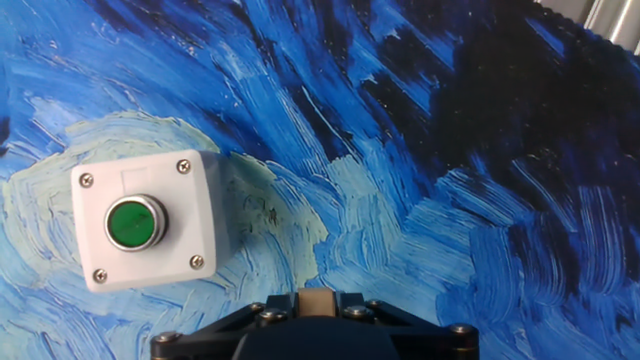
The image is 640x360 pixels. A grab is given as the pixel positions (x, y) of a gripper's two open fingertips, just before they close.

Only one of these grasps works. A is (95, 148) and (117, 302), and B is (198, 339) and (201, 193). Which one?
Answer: A

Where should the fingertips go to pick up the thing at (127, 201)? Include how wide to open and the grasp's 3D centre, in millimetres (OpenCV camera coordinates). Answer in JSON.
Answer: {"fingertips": [[125, 145], [178, 292]], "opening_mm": 87, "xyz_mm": [-95, 24, 252]}

